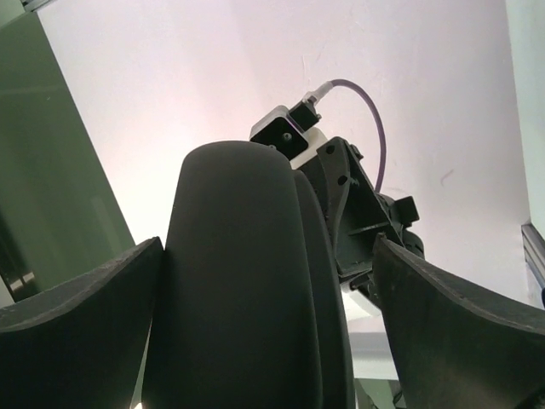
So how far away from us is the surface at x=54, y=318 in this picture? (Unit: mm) It's 73 mm away.
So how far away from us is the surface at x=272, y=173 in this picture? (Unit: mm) It's 145 mm away.
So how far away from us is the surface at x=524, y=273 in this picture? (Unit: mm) It's 720 mm away.
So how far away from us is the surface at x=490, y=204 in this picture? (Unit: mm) It's 696 mm away.
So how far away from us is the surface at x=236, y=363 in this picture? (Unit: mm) It's 106 mm away.
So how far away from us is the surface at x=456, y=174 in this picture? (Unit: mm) It's 695 mm away.
